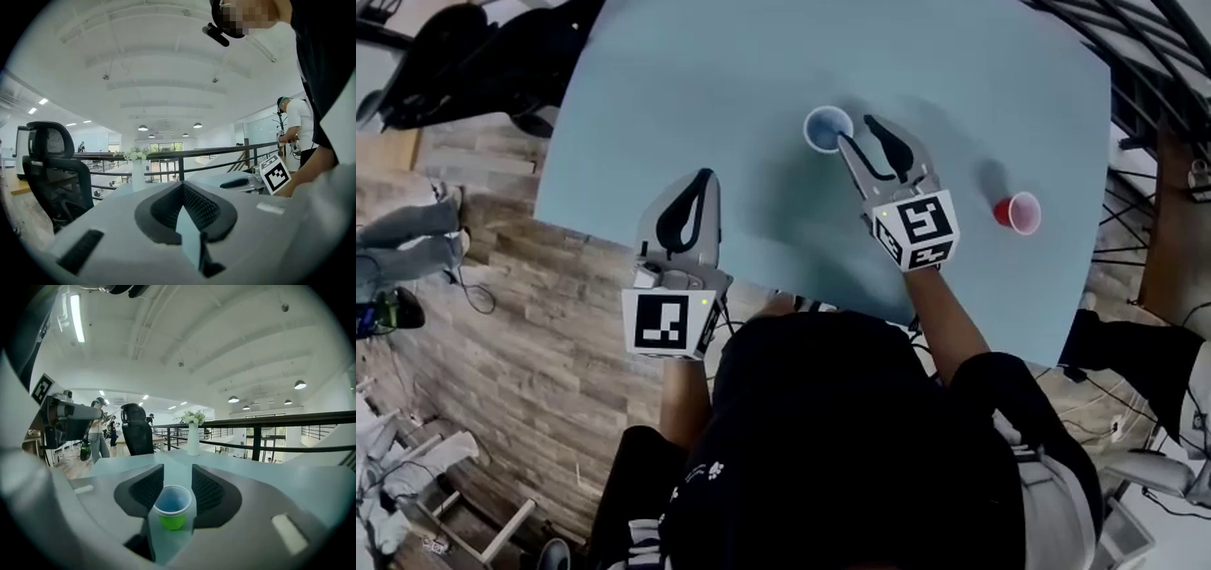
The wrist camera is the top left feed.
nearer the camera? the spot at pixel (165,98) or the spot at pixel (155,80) The spot at pixel (155,80)
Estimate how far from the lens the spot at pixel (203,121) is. 6.02 metres
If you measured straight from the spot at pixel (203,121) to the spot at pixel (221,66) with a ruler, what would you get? 4.10 metres
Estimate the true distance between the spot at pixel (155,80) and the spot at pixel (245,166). 5.04 metres
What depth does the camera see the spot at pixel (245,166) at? 2.91 metres
